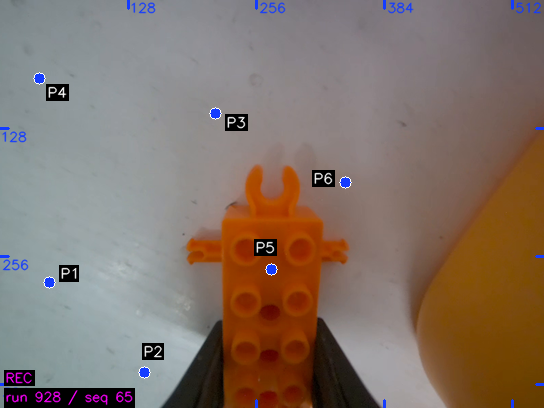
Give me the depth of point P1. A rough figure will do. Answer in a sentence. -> Point P1 appears at a camera distance of 85 mm.
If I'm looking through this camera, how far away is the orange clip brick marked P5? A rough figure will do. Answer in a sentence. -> By my estimate, the orange clip brick marked P5 is 74 mm from the camera.
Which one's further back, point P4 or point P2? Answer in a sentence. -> Checking point P4 against point P2, the farther from the camera turns out to be point P2.
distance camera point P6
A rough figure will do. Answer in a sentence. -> Point P6 is at a depth of 88 mm.
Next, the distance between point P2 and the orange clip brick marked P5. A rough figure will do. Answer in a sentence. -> A straight line from point P2 to the orange clip brick marked P5 would be 75 mm long.
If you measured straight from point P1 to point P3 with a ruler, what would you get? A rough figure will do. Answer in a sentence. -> The distance separating point P1 and point P3 is roughly 85 mm.
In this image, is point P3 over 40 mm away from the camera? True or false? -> true
